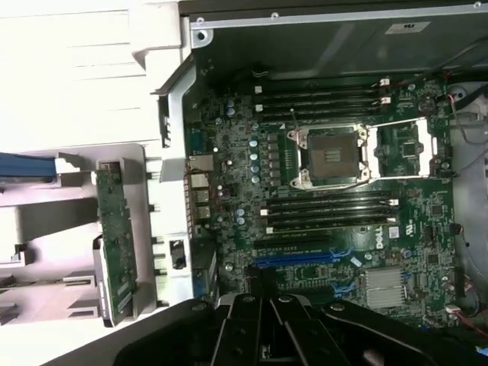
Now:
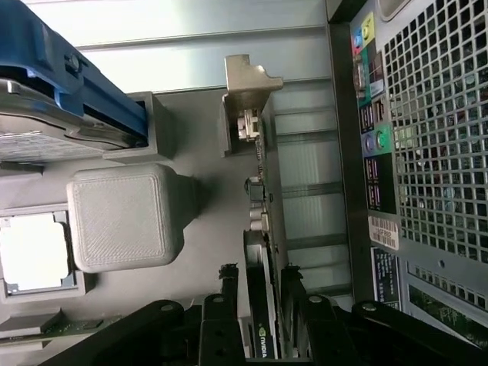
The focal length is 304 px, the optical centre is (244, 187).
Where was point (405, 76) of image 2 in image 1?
hidden
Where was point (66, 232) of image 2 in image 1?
hidden
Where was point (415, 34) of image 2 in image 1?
hidden
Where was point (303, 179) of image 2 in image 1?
hidden
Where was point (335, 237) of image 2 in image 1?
hidden
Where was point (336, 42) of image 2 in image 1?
hidden
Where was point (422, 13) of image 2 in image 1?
hidden
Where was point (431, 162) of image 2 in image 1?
hidden
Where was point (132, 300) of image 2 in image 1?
[55, 270]
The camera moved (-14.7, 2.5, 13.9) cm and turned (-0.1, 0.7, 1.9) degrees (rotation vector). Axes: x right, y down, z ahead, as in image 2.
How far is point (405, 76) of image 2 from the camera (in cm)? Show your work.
In image 1: hidden, so can't triangulate
Depth ≈ 15.6 cm
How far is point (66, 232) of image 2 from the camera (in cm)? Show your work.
In image 1: hidden, so can't triangulate
Depth ≈ 20.5 cm
